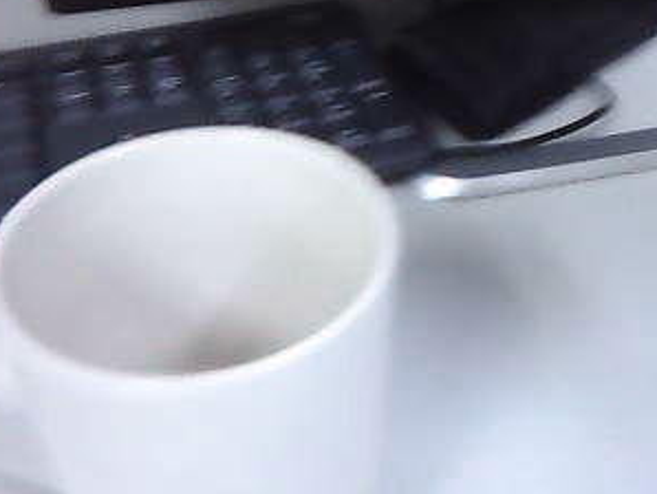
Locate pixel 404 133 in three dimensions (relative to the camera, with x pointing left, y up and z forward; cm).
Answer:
(-3.0, 4.6, 40.2)

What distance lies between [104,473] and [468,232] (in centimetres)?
21.8

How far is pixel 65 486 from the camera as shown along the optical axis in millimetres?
241

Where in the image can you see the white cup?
[188,371]

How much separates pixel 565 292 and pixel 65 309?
0.649 feet

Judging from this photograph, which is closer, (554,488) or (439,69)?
(554,488)

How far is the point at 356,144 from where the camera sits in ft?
1.297

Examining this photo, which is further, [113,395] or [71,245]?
[71,245]

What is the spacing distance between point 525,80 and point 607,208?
0.071 metres

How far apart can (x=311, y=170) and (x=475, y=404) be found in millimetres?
129

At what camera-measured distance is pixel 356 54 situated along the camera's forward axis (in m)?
0.444

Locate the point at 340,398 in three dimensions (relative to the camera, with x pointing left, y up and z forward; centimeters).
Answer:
(-0.3, -3.2, 21.5)

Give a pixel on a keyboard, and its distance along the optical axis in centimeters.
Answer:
(47, 129), 42.4 centimeters

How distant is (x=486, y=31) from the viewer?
445mm

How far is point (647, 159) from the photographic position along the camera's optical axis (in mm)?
426

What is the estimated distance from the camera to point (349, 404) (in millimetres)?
219

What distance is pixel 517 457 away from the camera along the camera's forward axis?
1.060ft

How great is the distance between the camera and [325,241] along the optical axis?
0.252 metres

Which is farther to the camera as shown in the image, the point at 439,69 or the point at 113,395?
the point at 439,69
